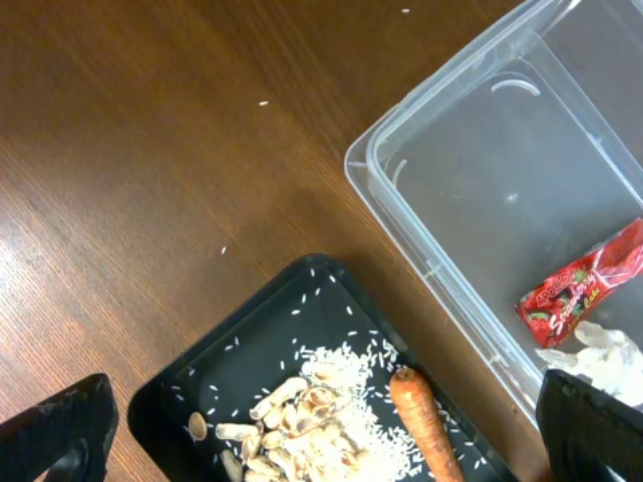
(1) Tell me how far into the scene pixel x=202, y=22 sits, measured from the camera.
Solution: ~13.5 in
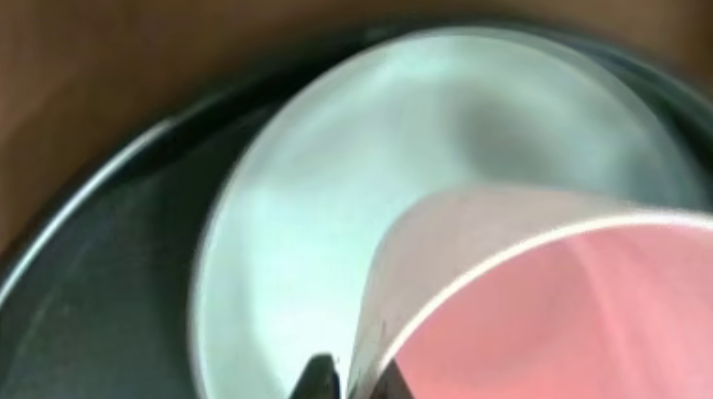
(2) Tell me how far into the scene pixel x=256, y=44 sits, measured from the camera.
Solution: ~8.1 in
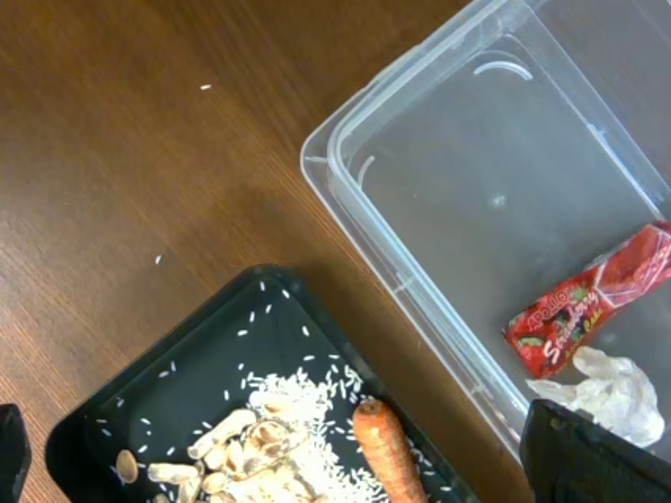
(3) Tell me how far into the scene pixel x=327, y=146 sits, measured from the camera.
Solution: ~13.2 in
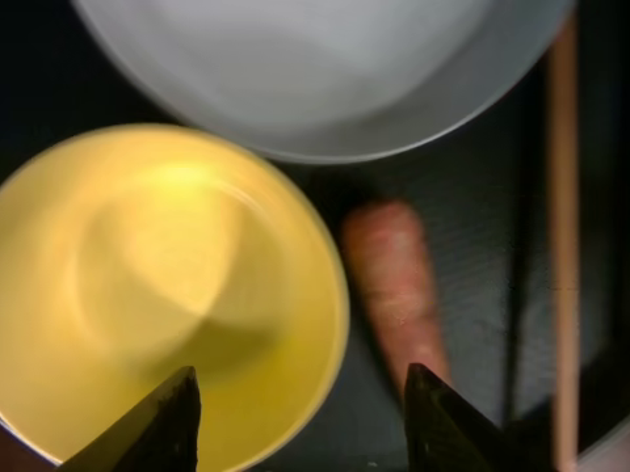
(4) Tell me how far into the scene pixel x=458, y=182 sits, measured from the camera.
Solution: ~7.2 in
